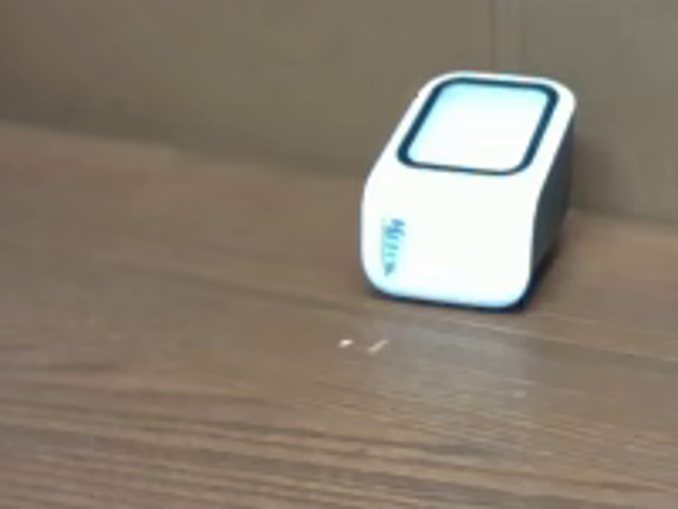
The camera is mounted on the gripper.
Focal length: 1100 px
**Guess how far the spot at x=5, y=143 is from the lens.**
862 millimetres.

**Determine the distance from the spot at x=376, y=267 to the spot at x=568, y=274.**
106 millimetres.

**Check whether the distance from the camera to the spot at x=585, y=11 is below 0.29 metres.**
No.

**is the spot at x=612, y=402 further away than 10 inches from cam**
Yes.

